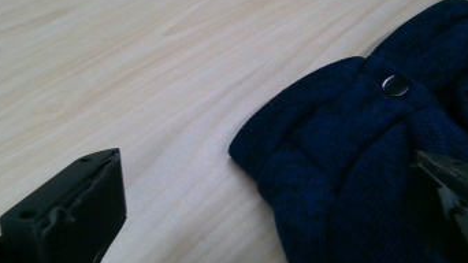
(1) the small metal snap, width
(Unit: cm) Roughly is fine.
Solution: 1 centimeter.
